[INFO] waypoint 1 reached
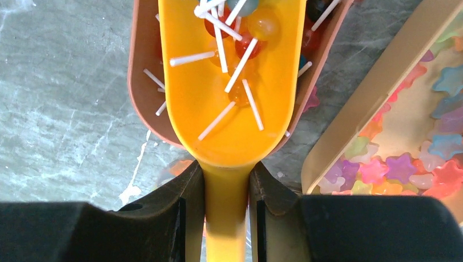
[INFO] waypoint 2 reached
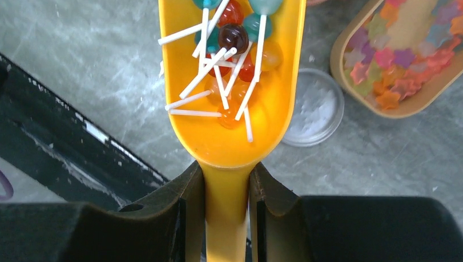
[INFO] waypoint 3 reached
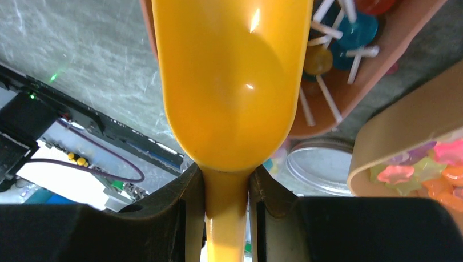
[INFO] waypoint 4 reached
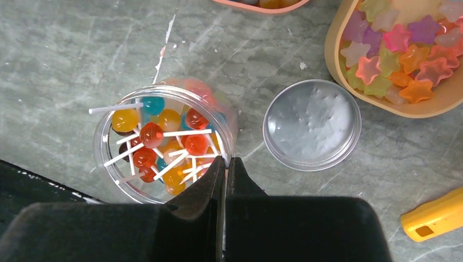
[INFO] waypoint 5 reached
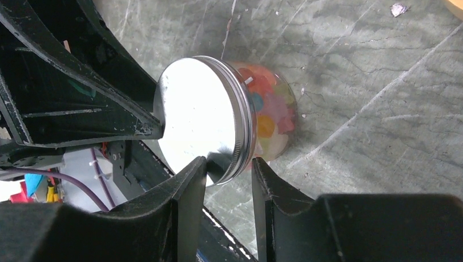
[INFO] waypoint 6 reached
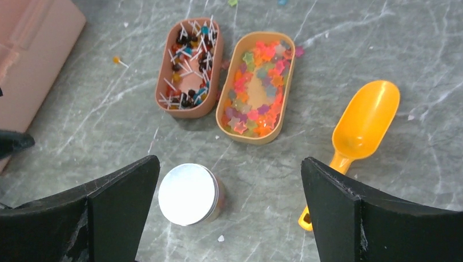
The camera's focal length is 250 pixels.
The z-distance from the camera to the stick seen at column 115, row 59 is 52.9 cm.
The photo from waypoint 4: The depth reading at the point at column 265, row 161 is 24.5 cm.
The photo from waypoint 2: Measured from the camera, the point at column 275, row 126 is 11.6 cm away.
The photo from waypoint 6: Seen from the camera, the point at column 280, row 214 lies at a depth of 35.9 cm.
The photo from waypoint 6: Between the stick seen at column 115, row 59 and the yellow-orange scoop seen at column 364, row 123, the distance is 49.1 cm.
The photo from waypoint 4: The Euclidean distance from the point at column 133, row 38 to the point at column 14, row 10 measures 10.9 cm.
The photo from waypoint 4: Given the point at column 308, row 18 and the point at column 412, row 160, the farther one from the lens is the point at column 412, row 160.
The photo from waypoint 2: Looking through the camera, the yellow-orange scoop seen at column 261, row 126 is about 12.2 cm away.
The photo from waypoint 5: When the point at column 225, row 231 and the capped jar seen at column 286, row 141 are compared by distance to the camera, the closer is the capped jar seen at column 286, row 141.
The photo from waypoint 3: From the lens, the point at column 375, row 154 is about 13.1 cm away.
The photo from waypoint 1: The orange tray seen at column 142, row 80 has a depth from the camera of 15.2 cm.
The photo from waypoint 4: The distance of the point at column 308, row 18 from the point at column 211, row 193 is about 17.1 cm.
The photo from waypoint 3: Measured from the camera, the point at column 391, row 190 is 17.7 cm away.
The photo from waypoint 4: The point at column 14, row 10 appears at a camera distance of 22.3 cm.
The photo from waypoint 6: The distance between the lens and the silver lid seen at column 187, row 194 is 33.7 cm.
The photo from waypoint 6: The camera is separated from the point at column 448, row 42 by 37.8 cm.
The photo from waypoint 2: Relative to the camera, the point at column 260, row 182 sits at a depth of 9.9 cm.
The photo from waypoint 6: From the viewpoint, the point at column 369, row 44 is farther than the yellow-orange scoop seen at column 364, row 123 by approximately 6.7 cm.
